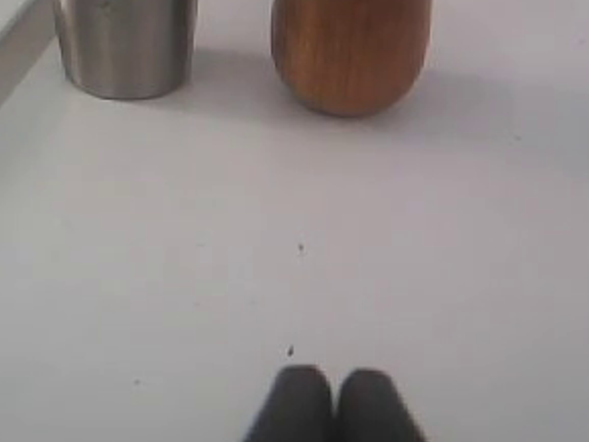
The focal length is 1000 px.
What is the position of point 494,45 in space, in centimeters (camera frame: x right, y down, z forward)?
(11.4, -10.0, 57.0)

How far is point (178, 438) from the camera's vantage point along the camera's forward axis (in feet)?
1.064

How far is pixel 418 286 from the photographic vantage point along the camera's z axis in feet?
1.291

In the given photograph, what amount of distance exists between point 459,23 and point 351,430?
519 mm

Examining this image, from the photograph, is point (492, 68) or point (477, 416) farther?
point (492, 68)

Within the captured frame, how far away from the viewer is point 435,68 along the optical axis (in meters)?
0.544

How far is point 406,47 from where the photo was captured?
0.464 metres

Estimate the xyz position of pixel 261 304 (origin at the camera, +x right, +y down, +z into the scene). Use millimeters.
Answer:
(-12, 31, 379)

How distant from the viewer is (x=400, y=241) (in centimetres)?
41.7

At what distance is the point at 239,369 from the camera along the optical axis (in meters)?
0.351

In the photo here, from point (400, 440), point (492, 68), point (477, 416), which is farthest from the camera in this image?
point (492, 68)

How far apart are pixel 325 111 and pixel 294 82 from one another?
0.025 m

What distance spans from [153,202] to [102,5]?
0.095 metres

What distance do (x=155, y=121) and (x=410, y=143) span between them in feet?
0.401

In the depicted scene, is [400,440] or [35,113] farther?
[35,113]

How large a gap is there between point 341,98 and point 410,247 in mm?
95

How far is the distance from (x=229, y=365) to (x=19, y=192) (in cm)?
13.4

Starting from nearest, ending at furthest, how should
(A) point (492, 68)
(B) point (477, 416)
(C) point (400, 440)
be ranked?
1. (C) point (400, 440)
2. (B) point (477, 416)
3. (A) point (492, 68)

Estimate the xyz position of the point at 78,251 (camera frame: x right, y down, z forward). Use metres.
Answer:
(-0.084, 0.012, 0.396)

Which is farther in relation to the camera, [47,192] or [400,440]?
[47,192]

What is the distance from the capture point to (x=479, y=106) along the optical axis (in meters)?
0.513

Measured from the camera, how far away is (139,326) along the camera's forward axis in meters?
0.365

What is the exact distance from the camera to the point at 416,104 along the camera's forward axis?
0.510m
